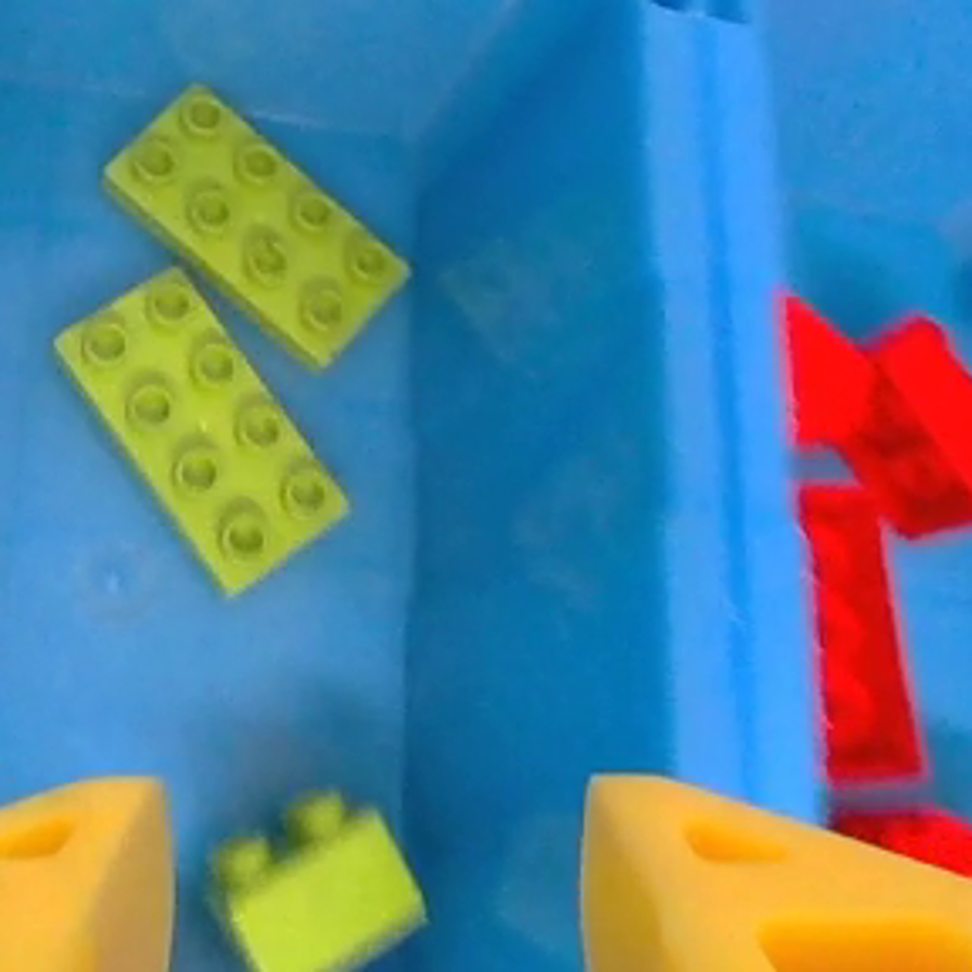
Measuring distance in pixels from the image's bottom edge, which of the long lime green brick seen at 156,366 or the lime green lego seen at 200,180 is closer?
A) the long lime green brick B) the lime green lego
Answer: A) the long lime green brick
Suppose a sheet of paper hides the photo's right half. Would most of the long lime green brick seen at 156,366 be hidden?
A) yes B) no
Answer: B) no
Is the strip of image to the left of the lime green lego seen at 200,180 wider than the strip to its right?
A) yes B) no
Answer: B) no
